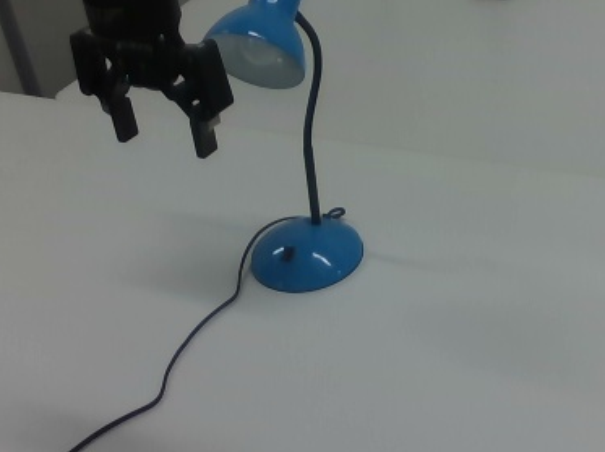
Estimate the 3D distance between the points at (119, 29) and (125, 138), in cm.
13.7
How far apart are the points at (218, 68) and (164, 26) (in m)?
0.05
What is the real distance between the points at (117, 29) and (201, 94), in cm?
8.3
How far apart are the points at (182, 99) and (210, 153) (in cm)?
5.3
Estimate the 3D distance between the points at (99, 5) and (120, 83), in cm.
9.6
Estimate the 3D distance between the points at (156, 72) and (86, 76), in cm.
9.1
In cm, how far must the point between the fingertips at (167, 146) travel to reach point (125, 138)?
4.4
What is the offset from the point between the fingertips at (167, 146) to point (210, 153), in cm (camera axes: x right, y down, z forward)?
4.3, 0.7, -3.4
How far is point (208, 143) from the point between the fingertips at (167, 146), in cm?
5.7
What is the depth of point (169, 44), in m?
0.80
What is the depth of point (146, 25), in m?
0.78
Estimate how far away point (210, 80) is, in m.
0.80
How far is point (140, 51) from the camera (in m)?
0.81
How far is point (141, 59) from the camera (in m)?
0.81
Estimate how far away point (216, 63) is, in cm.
80.4
